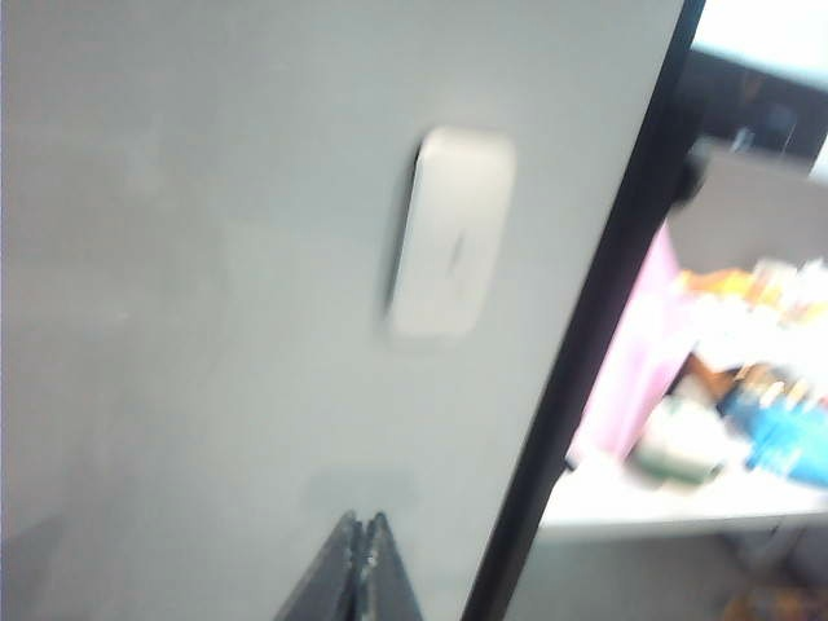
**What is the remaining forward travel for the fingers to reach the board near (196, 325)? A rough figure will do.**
Approximately 26 centimeters.

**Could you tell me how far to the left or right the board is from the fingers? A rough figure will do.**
It comes to 14 centimeters to the left.

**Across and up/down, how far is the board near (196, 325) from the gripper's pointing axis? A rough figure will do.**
It's 14 centimeters to the left and 13 centimeters down in the gripper's frame.

